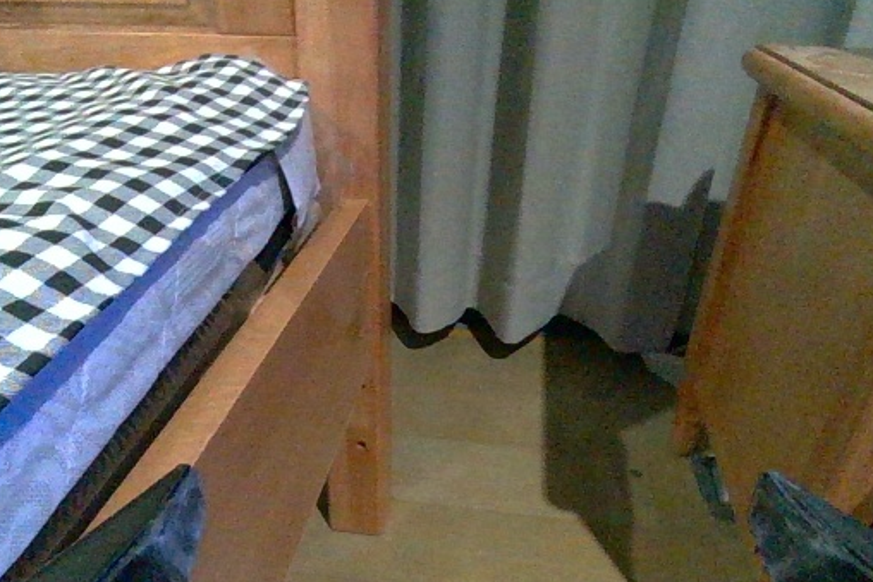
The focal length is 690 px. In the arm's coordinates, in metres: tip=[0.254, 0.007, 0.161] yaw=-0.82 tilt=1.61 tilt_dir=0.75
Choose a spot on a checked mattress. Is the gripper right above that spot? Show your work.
Checked mattress: pixel (16, 222)
Where the gripper would land: below the picture
Offset right in the picture ≈ -0.156 m
Offset up in the picture ≈ 0.167 m
Picture right, in the arm's axes = (cos(yaw), sin(yaw)) = (cos(-0.82), sin(-0.82)) = (0.682, -0.731)
Picture up, in the arm's axes = (-sin(yaw), cos(yaw)) = (0.731, 0.682)
Move = offset right × picture right + offset up × picture up = -0.156 × (0.682, -0.731) + 0.167 × (0.731, 0.682) = (0.016, 0.228) m
New position = tip + move = (0.254, 0.007) + (0.016, 0.228) = (0.270, 0.235) m
Distance to move = √(0.016² + 0.228²) = 0.229 m
Lined up (within 0.02 m)? 0.229 ≥ 0.02, so no
